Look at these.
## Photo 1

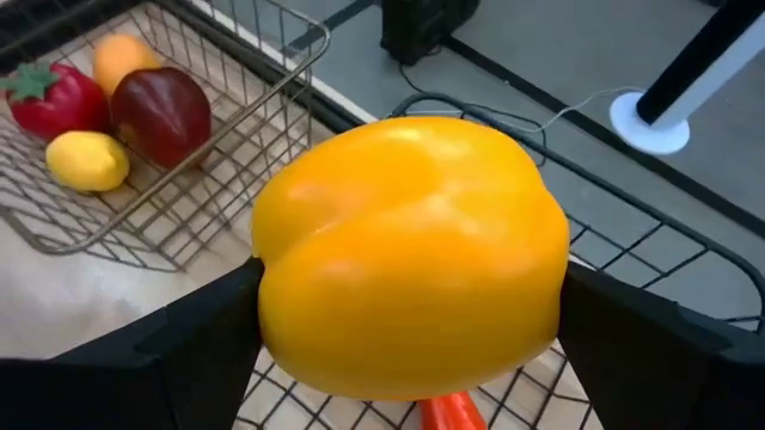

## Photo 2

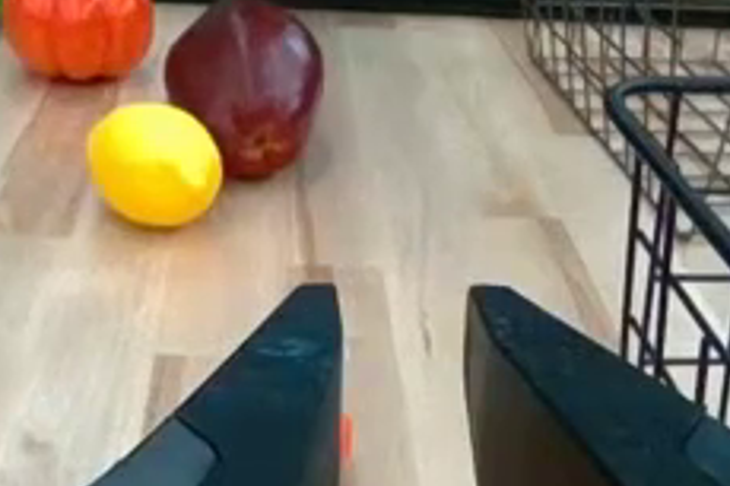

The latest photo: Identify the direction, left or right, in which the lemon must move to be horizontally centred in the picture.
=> right
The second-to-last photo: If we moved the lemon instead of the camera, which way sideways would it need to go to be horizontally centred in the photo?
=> right
